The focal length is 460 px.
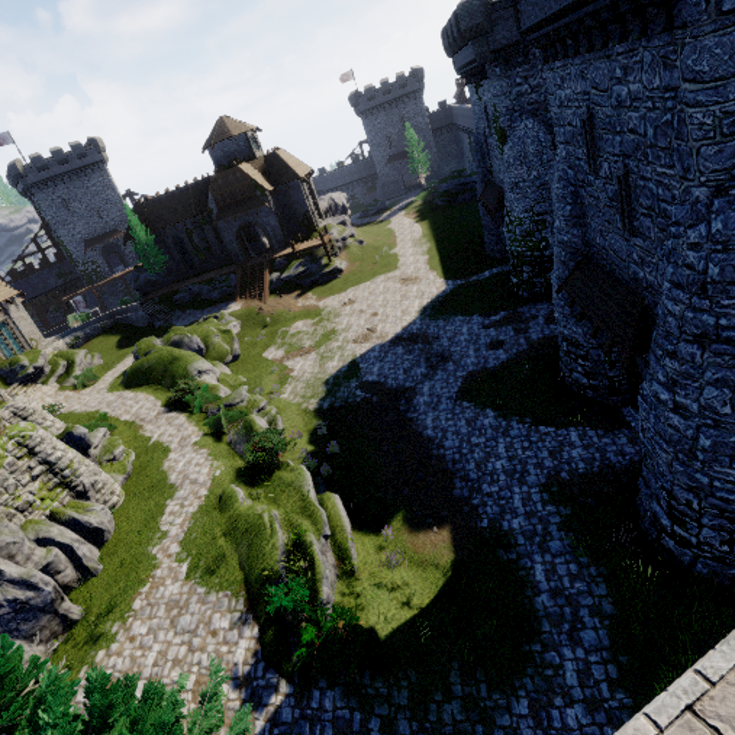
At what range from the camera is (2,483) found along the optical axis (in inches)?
632

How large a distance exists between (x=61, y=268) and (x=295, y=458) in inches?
2253

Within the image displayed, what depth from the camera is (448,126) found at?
73542 millimetres

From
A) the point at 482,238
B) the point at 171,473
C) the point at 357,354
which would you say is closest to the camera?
the point at 171,473

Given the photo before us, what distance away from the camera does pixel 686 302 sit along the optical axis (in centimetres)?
1089

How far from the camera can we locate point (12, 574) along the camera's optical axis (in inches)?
543

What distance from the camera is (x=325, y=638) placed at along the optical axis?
12.9m

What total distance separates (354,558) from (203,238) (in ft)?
142

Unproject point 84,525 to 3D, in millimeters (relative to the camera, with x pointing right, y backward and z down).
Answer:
(-10837, -17428, 5980)

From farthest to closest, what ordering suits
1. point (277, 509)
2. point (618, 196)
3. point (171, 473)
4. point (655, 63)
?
1. point (171, 473)
2. point (277, 509)
3. point (618, 196)
4. point (655, 63)

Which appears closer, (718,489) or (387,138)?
(718,489)

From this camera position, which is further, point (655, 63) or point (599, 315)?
point (599, 315)

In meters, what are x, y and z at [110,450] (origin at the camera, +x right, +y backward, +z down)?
(-12.54, -22.01, 3.97)

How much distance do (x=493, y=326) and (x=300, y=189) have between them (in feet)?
91.9

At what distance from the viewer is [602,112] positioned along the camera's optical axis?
13.0m

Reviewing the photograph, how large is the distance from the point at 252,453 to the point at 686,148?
18.5 metres

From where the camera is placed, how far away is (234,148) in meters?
44.9

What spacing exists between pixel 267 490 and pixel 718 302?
1511 cm

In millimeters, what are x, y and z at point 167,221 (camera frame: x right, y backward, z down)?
(-22163, -48394, -16200)

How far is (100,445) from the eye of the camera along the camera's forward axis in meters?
22.3

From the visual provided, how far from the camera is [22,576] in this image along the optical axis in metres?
13.9

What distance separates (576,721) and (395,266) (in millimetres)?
36382

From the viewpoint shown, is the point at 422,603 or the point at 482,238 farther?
the point at 482,238
